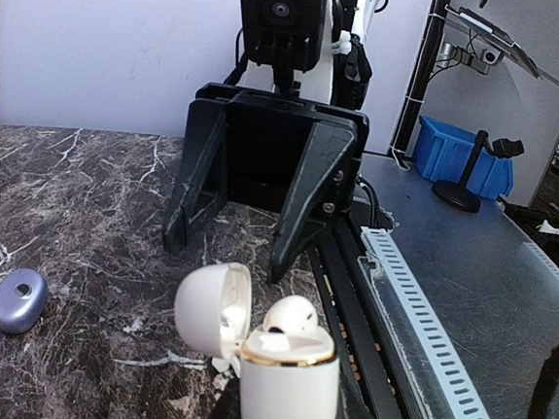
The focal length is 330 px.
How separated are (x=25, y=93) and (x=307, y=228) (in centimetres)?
79.3

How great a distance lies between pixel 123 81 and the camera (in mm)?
619

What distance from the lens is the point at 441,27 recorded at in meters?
0.59

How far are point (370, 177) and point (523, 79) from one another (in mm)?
814

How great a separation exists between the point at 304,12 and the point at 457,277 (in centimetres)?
38.7

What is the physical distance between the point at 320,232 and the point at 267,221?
249mm

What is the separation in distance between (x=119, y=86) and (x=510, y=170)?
0.88m

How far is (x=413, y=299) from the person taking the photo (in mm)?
338

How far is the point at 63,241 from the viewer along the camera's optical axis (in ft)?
1.00

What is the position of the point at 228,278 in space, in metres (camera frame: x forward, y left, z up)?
(0.071, 0.011, -0.015)

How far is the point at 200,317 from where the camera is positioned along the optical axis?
6.4 cm

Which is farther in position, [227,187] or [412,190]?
[412,190]

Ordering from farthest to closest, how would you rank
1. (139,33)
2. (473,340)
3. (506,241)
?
(139,33)
(506,241)
(473,340)

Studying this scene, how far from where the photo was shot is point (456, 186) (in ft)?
2.13

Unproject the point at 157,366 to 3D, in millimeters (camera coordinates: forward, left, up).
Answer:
(219, 92, -117)

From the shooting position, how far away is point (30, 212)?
331 mm

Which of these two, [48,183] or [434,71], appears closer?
[48,183]

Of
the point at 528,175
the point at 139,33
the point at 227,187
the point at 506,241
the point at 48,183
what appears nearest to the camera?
the point at 227,187

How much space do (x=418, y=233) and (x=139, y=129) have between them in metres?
0.59

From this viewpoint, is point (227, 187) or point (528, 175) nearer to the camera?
point (227, 187)

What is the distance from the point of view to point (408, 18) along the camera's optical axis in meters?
0.61

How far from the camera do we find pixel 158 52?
1.969ft

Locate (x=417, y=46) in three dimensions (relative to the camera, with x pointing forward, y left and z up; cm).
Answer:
(63.9, -30.6, 36.4)
